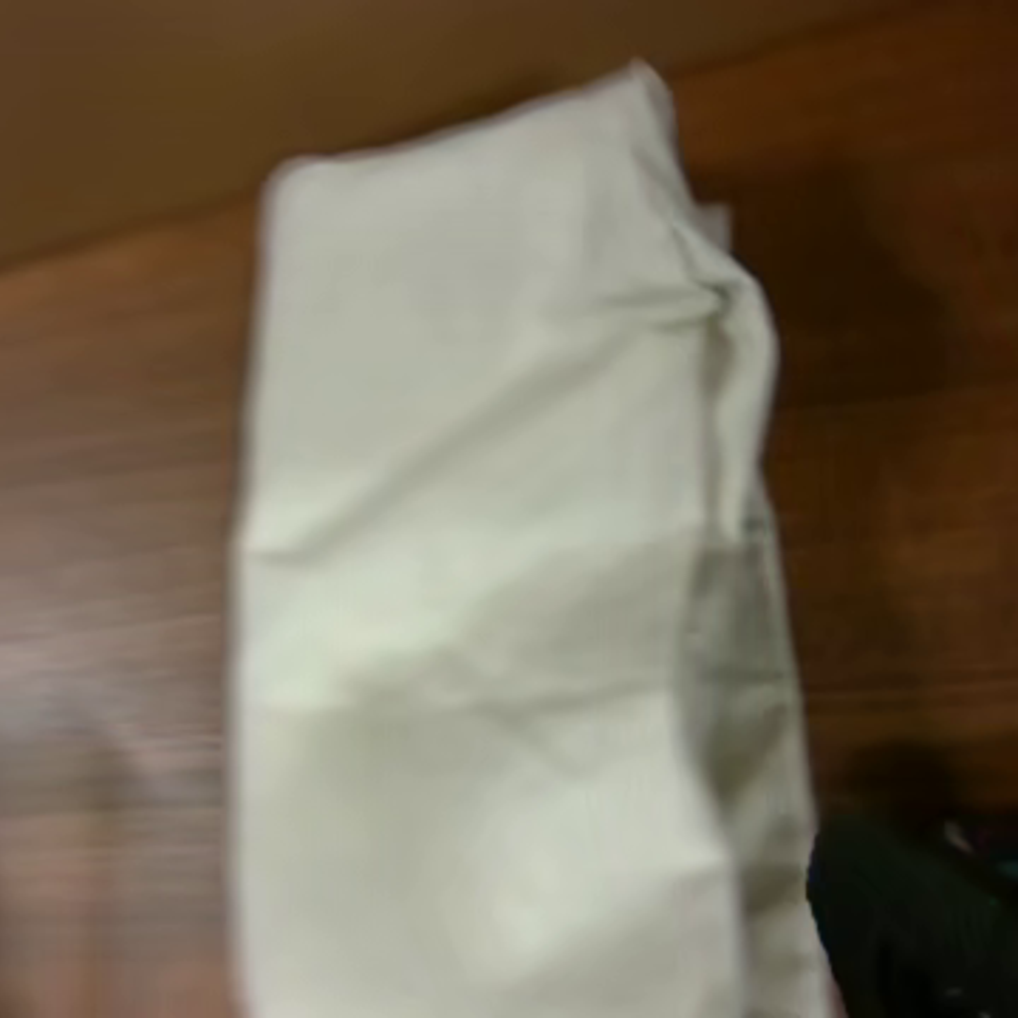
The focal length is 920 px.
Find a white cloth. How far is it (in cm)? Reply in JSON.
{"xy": [524, 804], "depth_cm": 25.8}
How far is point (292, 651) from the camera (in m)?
0.30
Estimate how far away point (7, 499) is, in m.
0.38
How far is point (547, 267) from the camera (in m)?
0.28
